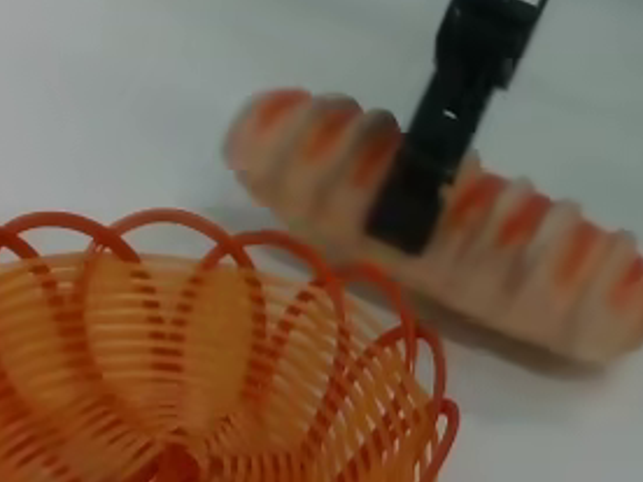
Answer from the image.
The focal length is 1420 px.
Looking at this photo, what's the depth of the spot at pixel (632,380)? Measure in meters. Approx. 0.428 m.
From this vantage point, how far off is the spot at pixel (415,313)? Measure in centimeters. Approx. 43.9 cm.
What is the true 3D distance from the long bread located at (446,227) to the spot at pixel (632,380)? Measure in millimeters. Approx. 78 mm.
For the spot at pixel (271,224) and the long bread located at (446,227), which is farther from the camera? The spot at pixel (271,224).
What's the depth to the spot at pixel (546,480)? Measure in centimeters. Approx. 38.3 cm.
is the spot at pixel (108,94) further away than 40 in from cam No.
